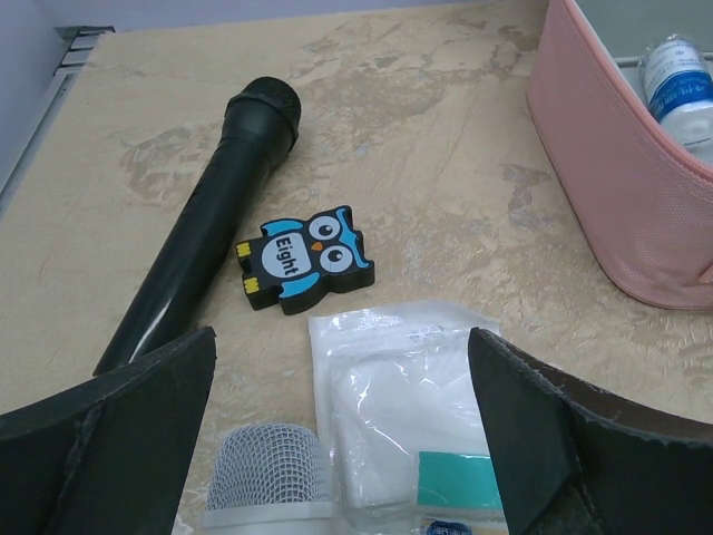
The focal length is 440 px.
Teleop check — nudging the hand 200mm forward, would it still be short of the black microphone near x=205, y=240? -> No
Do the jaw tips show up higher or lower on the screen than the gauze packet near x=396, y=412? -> Higher
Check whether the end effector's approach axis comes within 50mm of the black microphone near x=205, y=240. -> No
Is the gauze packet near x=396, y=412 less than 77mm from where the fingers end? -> Yes
